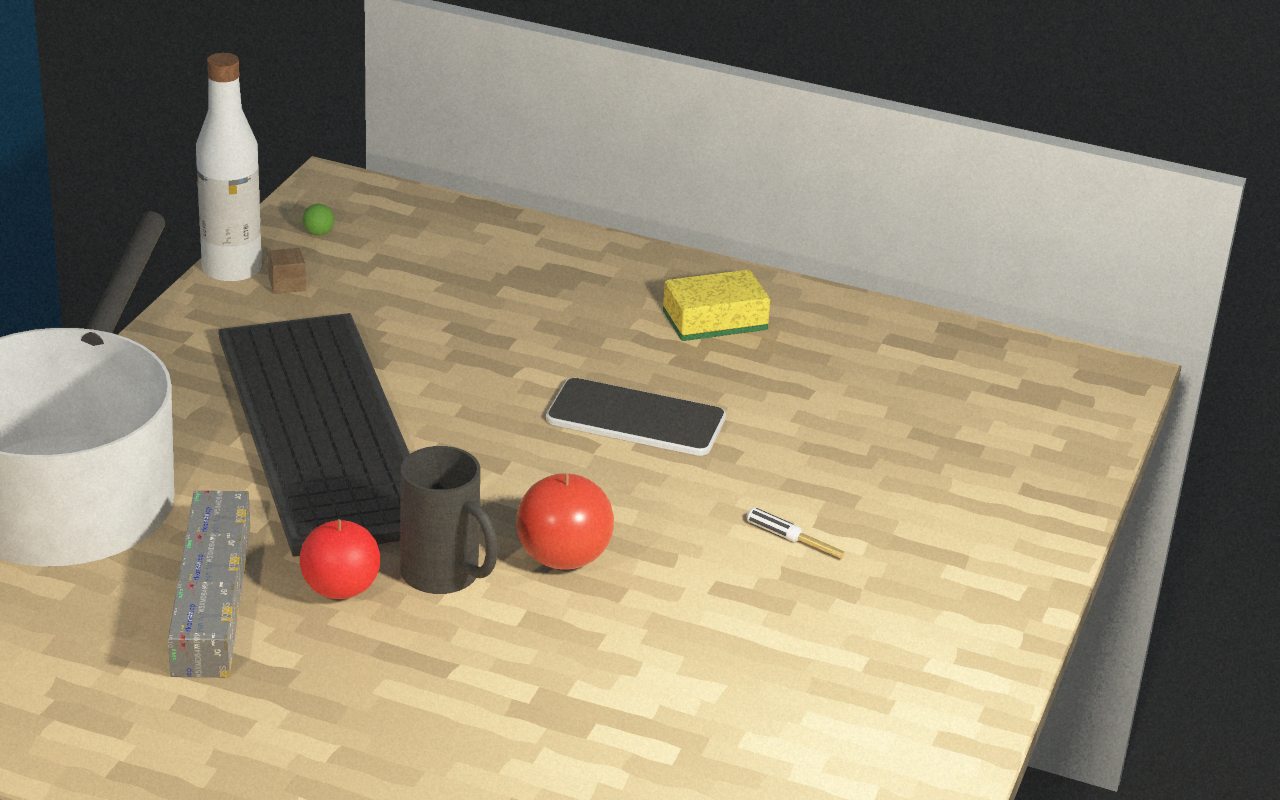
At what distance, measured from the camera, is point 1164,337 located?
2684 mm

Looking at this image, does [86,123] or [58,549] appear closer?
[58,549]

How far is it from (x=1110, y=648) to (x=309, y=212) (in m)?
1.042

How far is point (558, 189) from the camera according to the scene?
287.2 cm

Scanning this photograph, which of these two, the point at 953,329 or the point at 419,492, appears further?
the point at 953,329

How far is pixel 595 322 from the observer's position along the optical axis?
8.287 feet

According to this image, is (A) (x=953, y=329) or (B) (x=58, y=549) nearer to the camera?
(B) (x=58, y=549)

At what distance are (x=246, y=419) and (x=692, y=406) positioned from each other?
16.35 inches

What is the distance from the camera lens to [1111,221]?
8.653 ft

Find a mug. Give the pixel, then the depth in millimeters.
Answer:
[443, 521], 2111 millimeters

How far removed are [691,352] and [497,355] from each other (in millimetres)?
190

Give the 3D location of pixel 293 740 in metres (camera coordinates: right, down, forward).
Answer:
(-0.271, 0.266, 1.990)

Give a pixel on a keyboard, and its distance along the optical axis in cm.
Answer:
(319, 424), 232.3 cm

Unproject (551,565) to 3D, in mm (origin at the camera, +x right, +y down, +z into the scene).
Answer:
(-75, 141, 2167)

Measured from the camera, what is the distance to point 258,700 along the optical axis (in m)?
2.027

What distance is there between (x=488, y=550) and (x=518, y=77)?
85.8 cm

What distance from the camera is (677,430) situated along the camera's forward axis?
2.361 metres

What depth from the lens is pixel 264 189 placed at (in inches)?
161.96

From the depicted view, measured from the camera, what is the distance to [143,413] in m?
2.273
